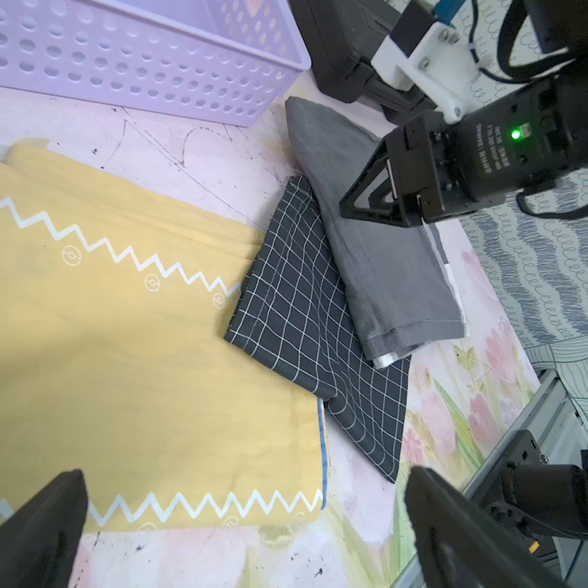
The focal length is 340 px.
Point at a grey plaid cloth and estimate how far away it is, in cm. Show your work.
Pixel: (290, 326)
Edges: (261, 250), (393, 481)
Apparent size = √((393 - 261)² + (481 - 250)²) = 266 px
Real size ≈ 21.3 cm
Distance = focal length × real size / apparent size = 340 × 21.3 / 266 = 27.2 cm
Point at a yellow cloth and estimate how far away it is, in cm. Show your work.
Pixel: (84, 366)
Edges: (72, 161), (93, 530)
Apparent size = √((93 - 72)² + (530 - 161)²) = 370 px
Real size ≈ 20.1 cm
Distance = focal length × real size / apparent size = 340 × 20.1 / 370 = 18.5 cm
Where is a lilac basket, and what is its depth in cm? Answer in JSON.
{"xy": [186, 58], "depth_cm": 25.6}
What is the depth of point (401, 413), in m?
0.320
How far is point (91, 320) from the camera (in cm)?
19.9
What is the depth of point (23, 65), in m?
0.223
